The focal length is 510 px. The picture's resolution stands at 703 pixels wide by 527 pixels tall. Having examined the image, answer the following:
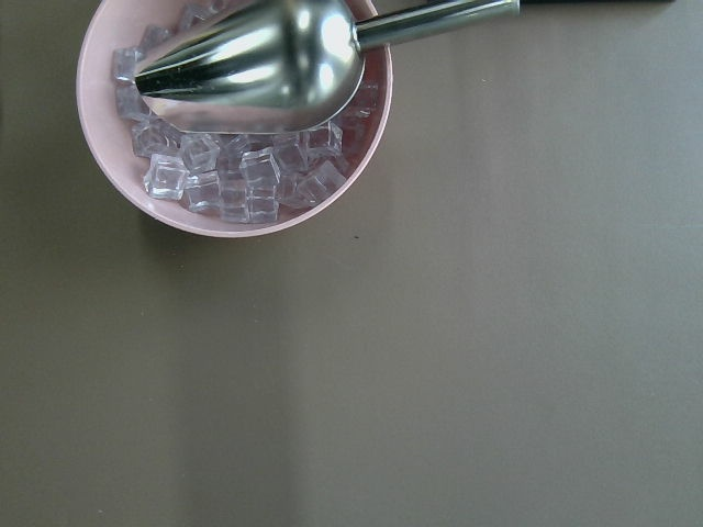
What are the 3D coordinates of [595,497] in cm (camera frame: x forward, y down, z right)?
(40.0, 18.7, 19.2)

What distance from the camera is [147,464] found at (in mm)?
405

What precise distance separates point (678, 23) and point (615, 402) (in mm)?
318

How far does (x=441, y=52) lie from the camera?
422 mm

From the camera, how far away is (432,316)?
1.343ft

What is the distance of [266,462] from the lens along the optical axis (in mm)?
404

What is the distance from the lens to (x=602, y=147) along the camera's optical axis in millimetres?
416

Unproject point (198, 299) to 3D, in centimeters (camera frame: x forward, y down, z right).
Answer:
(41.2, 3.0, -12.5)

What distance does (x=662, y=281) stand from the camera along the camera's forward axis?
409 mm

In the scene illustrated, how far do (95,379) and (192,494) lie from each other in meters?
0.121

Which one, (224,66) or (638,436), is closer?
(224,66)

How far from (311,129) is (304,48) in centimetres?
5.1

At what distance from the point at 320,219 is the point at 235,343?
0.121 metres

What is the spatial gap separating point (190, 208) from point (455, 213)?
0.676 ft

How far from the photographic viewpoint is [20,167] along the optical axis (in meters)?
0.418

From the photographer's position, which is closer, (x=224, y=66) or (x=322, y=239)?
(x=224, y=66)

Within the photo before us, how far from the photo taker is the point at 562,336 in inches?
16.04

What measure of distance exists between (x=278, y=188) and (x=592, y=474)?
1.085 feet

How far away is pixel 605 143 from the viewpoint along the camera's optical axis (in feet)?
1.366

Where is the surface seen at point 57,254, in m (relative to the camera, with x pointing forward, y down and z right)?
(0.414, -0.006, -0.241)
